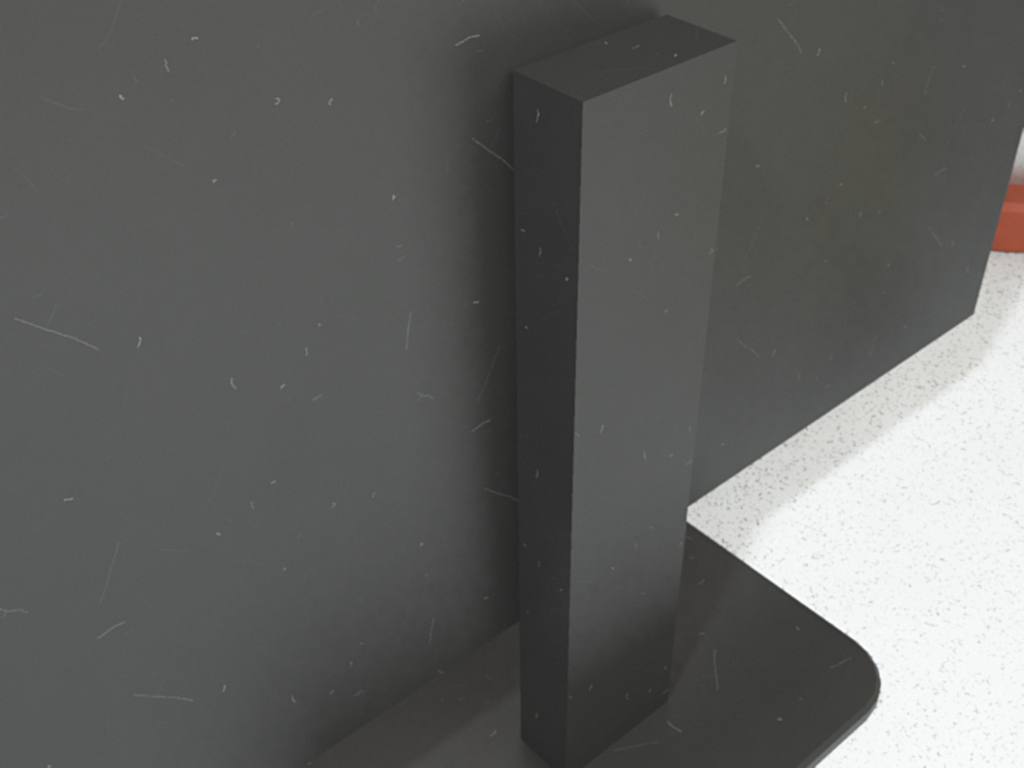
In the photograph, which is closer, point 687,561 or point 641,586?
point 641,586

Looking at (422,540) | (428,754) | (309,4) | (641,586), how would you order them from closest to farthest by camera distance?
(309,4) < (422,540) < (641,586) < (428,754)

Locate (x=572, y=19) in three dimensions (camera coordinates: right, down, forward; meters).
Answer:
(0.015, -0.092, 0.308)

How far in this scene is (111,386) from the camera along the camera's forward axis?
0.874ft

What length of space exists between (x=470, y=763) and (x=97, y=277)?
0.273 meters

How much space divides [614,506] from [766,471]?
238 millimetres

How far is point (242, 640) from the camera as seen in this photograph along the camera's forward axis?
334 mm

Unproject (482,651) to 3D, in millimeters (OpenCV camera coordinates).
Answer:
(-12, 110, 500)

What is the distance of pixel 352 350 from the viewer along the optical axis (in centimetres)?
31.1

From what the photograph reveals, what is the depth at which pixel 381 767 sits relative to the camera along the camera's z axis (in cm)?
45.6

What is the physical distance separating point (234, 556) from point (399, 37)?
0.139 m

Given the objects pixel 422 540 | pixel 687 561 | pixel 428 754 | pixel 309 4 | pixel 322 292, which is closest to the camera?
pixel 309 4

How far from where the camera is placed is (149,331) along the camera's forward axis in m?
0.266

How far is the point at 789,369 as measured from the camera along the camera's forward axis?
47.5 centimetres

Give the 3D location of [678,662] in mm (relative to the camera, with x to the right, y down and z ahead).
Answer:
(68, 113, 494)

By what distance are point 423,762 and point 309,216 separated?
254mm

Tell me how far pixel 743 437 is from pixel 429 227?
8.27 inches

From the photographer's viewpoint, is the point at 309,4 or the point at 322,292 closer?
the point at 309,4

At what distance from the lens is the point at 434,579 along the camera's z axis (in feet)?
1.252

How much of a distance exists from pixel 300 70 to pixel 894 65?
0.244 m

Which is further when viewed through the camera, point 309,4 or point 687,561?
point 687,561

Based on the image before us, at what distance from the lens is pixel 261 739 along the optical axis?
36.1 cm

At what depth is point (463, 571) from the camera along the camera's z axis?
15.36 inches
